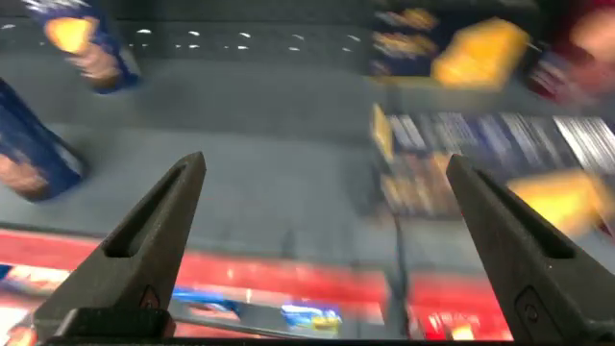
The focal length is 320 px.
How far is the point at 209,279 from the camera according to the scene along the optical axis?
0.922 feet

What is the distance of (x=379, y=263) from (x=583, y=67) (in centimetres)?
31.2

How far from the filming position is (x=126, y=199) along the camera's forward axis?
318mm

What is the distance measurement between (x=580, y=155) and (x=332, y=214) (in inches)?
7.48

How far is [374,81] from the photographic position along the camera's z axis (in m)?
0.400

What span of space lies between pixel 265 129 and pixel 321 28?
0.190 m

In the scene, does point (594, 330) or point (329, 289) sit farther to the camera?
point (329, 289)

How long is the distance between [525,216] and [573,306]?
29 millimetres

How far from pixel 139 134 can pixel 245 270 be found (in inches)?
8.45

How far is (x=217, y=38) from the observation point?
1.491 feet

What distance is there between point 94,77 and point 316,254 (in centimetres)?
35.7

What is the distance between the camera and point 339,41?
435 millimetres

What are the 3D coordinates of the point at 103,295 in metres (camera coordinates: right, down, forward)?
(-0.043, 0.026, 0.066)

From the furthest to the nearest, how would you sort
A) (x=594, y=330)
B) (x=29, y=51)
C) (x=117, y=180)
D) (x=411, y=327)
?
(x=29, y=51), (x=117, y=180), (x=411, y=327), (x=594, y=330)

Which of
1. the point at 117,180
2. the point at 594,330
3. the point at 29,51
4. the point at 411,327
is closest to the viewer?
the point at 594,330

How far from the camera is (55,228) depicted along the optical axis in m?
0.302

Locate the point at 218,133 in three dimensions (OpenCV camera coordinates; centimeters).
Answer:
(-10.1, -4.5, 36.3)

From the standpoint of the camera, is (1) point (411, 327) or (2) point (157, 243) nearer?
(2) point (157, 243)

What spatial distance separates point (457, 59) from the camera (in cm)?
37.6

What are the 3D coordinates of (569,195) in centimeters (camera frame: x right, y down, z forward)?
(17.8, 1.6, 21.0)

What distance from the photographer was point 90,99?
0.406m

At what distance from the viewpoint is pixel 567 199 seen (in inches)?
8.46

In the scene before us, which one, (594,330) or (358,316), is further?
(358,316)
